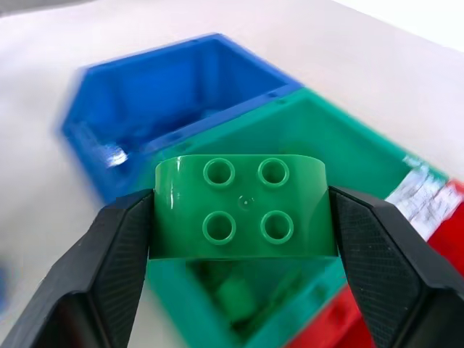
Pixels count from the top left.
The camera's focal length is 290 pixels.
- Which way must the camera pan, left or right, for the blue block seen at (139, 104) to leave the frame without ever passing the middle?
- Right
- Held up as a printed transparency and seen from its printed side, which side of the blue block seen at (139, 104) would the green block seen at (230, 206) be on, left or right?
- Right
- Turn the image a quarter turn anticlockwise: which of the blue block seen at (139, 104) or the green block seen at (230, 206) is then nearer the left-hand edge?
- The blue block
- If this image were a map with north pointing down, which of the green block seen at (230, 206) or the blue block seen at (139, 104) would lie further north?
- The green block
